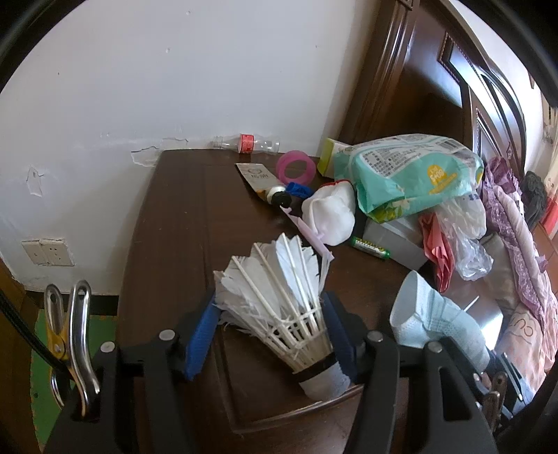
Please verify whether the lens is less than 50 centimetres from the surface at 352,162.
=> yes
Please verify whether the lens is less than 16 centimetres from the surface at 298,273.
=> yes
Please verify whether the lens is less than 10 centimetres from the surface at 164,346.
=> yes
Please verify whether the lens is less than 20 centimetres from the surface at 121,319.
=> yes
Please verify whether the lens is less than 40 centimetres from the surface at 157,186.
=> yes
